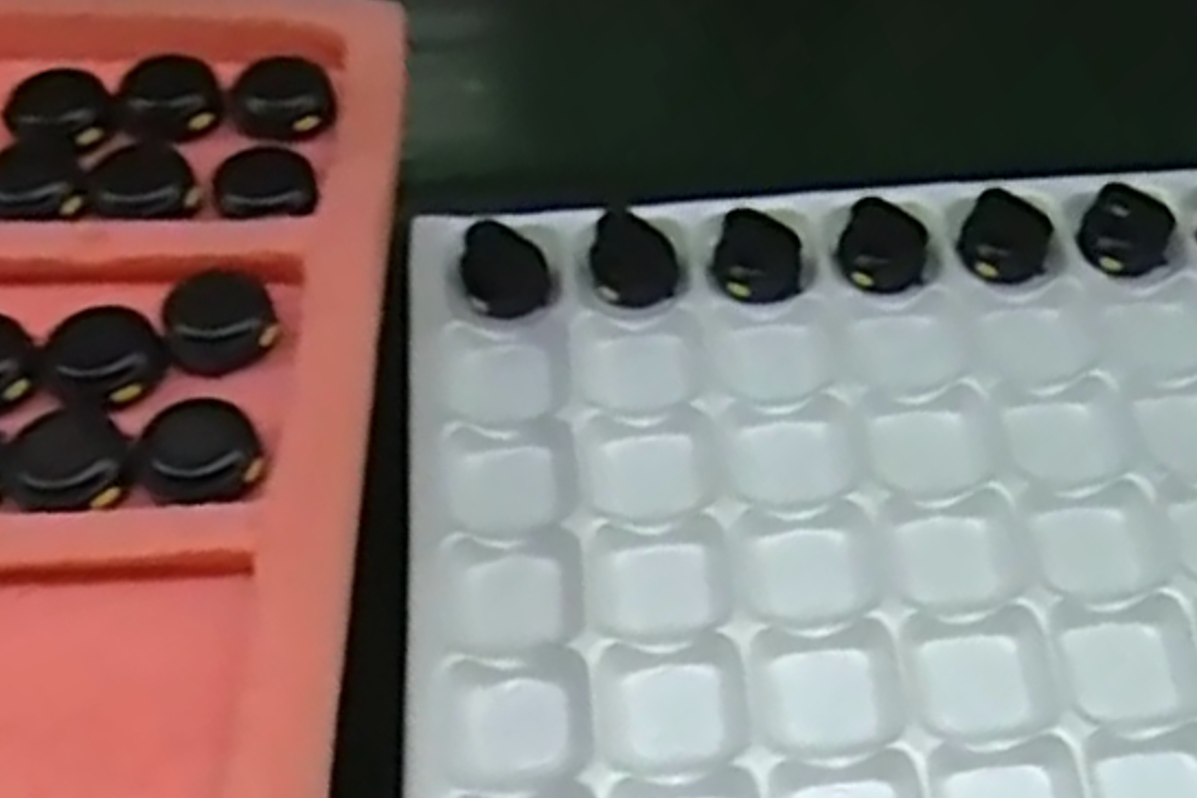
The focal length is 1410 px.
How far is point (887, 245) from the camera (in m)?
0.48
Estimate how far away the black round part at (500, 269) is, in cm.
48.7
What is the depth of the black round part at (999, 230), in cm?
49.8
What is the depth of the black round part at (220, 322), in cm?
38.6
